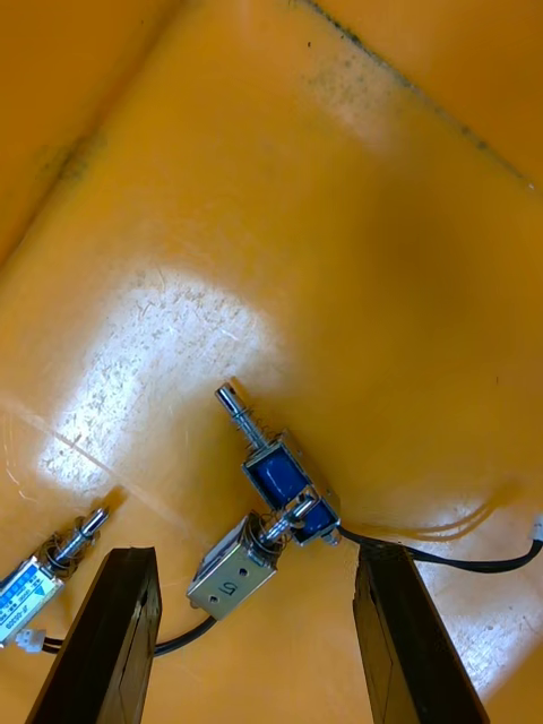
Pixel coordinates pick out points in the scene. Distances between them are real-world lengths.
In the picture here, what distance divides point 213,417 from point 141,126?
9.2 cm

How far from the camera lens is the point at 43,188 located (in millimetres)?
132

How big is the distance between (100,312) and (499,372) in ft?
0.42

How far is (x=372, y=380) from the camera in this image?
0.14m

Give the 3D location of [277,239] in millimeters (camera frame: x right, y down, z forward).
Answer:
(5, -34, 136)

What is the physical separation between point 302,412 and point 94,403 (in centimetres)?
6.7

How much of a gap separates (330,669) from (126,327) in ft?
0.44

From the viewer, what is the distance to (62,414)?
5.61 inches

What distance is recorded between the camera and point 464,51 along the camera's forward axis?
0.13 metres

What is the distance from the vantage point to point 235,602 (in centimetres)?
13.0

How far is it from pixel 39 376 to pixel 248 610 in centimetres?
10.4

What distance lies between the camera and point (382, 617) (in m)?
0.08

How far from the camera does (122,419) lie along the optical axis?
14.3 centimetres

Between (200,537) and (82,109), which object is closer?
(82,109)

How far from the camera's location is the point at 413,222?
0.14 m

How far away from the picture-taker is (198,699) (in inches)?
6.02

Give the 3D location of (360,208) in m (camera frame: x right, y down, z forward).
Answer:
(0.030, -0.043, 0.135)

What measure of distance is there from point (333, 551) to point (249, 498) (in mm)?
33

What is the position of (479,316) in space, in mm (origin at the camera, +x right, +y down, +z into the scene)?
(68, -11, 137)
